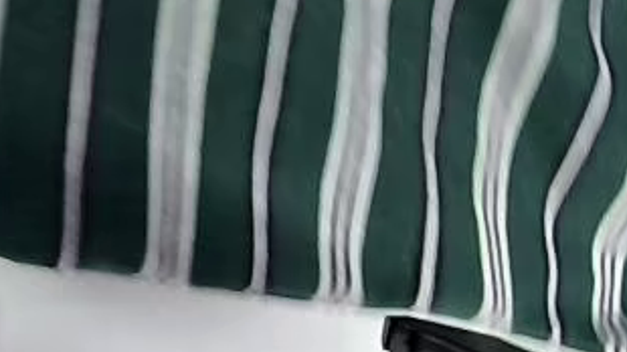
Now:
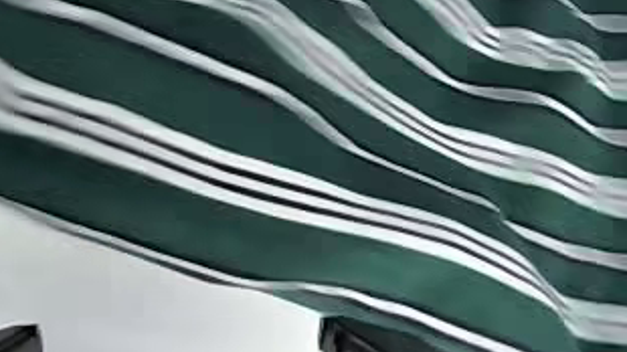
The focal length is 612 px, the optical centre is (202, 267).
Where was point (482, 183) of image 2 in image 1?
moved
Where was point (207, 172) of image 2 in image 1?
moved
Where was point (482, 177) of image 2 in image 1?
moved
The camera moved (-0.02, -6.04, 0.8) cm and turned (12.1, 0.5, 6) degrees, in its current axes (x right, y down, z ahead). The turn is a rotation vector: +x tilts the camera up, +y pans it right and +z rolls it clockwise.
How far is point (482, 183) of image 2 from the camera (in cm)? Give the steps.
In image 1: it moved, so can't triangulate
Depth ≈ 19.3 cm
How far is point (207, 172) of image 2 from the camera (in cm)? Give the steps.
In image 1: it moved, so can't triangulate
Depth ≈ 16.1 cm
